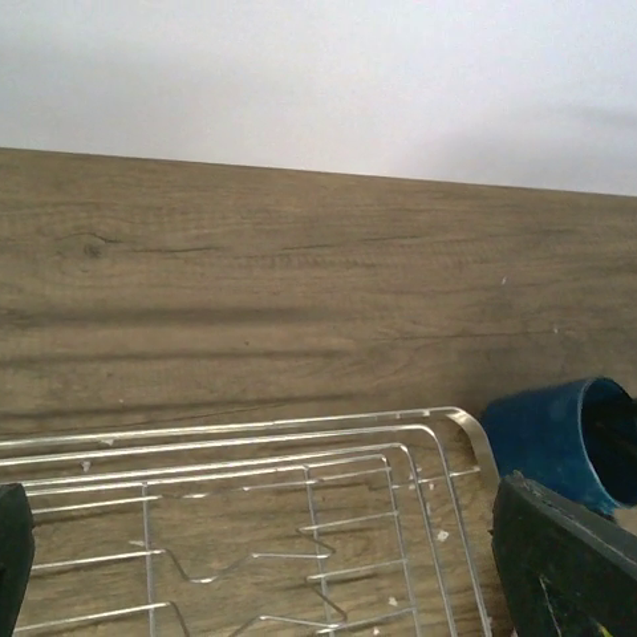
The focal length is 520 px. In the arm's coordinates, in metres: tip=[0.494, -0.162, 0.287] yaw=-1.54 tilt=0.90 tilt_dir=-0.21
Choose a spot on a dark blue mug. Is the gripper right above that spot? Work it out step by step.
Dark blue mug: pixel (538, 434)
Where the gripper would land: (143, 548)
Gap right in the picture: about 0.266 m
Gap up in the picture: about 0.072 m
Picture right, in the arm's axes = (cos(yaw), sin(yaw)) = (cos(-1.54), sin(-1.54)) = (0.031, -1.000)
Picture up, in the arm's axes = (-sin(yaw), cos(yaw)) = (1.000, 0.031)
Move = gap right * picture right + gap up * picture up = 0.266 * (0.031, -1.000) + 0.072 * (1.000, 0.031) = (0.080, -0.264) m
Goal = tip + move = (0.494, -0.162) + (0.080, -0.264) = (0.574, -0.426) m
Length of the move = sqrt(0.080^2 + (-0.264)^2) = 0.276 m
Lined up (within 0.02 m)? 0.276 >= 0.02, so no
